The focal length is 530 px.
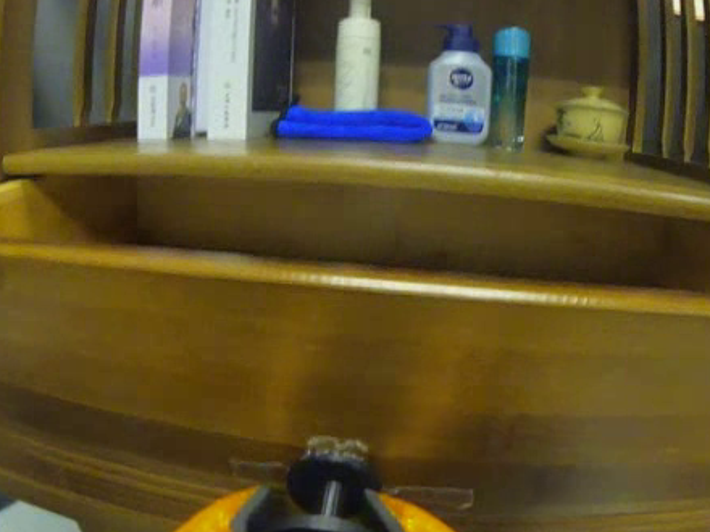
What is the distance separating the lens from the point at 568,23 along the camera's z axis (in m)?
0.527

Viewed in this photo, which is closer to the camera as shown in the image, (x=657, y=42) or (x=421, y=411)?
(x=421, y=411)

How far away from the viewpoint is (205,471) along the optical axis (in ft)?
0.540

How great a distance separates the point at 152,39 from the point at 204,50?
0.166ft

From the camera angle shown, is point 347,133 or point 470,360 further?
point 347,133

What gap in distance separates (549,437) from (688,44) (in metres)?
0.460

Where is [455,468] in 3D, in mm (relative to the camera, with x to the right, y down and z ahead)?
(32, 73, 153)

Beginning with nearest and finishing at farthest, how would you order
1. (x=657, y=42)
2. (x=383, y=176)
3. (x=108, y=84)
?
(x=383, y=176)
(x=108, y=84)
(x=657, y=42)

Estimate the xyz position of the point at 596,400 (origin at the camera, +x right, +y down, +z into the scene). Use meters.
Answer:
(0.073, 0.045, 0.143)

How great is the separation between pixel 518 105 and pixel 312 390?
44.3 centimetres

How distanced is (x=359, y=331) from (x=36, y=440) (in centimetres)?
14.4

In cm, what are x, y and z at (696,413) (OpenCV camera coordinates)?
(11.3, 5.4, 14.2)

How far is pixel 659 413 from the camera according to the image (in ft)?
0.468

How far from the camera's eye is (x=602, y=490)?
0.153 meters

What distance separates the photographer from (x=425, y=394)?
0.147 m

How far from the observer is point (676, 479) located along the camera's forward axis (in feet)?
0.494

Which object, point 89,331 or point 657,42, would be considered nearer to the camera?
point 89,331

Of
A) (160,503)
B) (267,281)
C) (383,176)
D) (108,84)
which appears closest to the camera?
(267,281)

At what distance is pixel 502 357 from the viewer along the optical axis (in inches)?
5.53

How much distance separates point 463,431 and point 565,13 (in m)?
0.590

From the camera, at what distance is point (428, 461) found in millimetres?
153

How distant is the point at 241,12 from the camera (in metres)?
0.381

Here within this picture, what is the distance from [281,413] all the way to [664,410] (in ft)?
0.400
